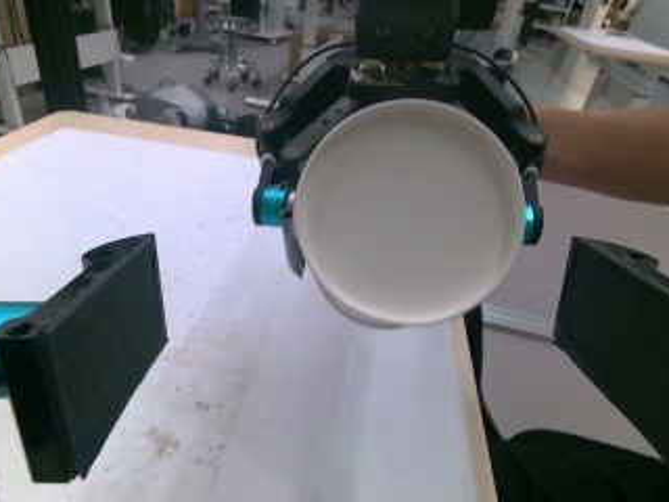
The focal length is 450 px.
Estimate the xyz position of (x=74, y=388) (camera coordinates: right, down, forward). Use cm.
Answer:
(-3.9, 2.1, 6.6)

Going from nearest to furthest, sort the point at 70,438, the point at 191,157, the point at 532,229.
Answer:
the point at 70,438 < the point at 532,229 < the point at 191,157

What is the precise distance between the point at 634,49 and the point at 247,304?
3603 millimetres

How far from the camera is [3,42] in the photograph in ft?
5.87

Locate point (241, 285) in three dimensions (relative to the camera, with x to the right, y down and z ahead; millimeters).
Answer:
(-77, 28, 372)

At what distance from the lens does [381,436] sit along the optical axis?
0.891 feet

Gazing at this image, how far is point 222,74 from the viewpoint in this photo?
11.222 feet

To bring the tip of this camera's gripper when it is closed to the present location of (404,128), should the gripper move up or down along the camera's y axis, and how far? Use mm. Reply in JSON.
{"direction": "up", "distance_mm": 43}

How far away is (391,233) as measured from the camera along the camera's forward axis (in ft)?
0.46

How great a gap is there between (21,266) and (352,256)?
331 mm

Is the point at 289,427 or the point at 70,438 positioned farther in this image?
the point at 289,427

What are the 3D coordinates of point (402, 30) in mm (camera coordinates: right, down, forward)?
(29, -94, 194)

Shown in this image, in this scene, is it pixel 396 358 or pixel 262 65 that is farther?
pixel 262 65

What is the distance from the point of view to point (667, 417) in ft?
0.24

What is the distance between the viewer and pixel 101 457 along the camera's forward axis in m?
0.23

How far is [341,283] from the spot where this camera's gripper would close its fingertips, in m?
0.03

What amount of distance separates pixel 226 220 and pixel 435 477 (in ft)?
1.00

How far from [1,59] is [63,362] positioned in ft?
7.57

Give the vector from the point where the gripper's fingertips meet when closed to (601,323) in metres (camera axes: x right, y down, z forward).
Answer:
(0.045, 0.008, -0.025)

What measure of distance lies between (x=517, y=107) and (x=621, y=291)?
13.4cm

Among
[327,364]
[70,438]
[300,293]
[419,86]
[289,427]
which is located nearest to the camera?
[70,438]

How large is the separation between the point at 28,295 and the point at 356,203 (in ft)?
0.99

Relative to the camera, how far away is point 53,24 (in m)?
1.16

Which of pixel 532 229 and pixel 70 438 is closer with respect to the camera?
pixel 70 438

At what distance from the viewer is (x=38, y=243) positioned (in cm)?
37.7

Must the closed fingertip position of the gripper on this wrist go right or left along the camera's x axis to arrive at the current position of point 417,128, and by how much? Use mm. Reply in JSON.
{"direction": "right", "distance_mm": 19}

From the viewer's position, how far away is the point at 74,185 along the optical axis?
0.47 meters
